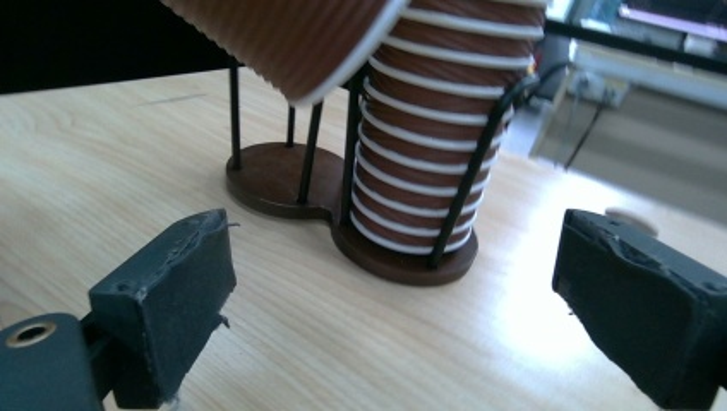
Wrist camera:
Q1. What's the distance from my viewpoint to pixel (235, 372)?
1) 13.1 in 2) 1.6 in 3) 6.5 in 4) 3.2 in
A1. 3

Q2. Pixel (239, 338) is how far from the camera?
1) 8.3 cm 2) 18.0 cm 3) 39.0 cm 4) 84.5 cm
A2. 2

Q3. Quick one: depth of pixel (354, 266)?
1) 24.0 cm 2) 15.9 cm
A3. 1

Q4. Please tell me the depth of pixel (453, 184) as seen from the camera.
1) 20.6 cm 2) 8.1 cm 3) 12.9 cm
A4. 1

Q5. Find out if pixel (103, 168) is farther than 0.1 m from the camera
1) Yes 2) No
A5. 1

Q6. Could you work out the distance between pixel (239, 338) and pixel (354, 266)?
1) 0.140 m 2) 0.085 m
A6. 2

